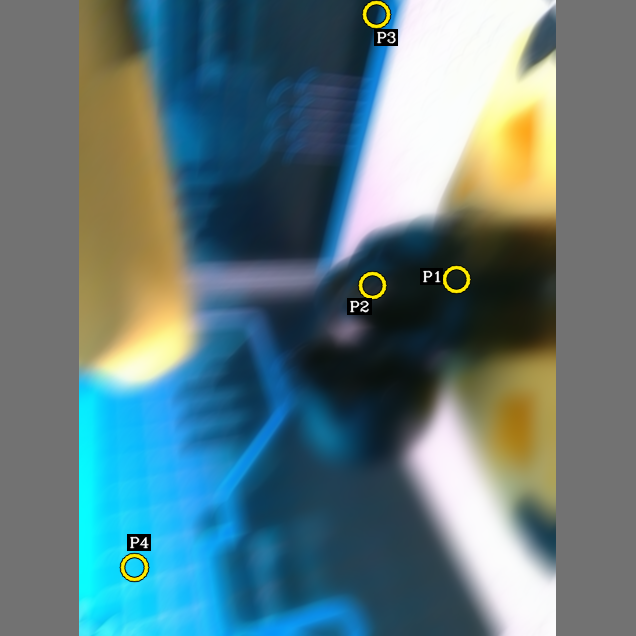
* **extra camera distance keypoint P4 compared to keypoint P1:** 44 centimeters
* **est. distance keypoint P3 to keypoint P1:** 72 centimeters
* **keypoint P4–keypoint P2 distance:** 56 centimeters
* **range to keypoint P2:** 7 centimeters
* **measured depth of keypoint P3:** 64 centimeters
